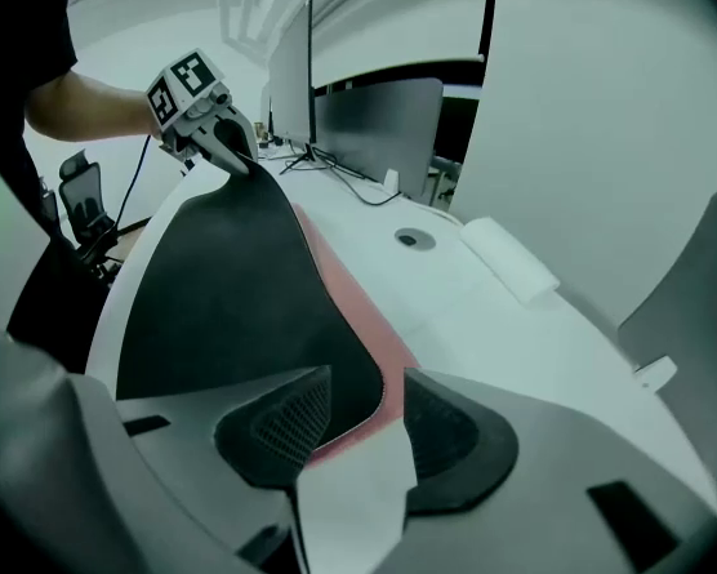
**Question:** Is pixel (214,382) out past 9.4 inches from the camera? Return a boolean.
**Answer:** false

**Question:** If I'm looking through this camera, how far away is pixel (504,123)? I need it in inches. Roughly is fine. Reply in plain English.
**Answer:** Depth: 13 inches.

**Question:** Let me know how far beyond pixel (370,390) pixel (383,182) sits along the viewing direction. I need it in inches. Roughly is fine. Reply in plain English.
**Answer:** Just about 12 inches.

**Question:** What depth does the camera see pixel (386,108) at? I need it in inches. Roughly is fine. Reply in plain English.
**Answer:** The camera is 13 inches from pixel (386,108).

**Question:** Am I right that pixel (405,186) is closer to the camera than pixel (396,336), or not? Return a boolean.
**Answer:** false

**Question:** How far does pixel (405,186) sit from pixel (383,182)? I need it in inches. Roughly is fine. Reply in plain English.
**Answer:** Around 3 inches, point to point.

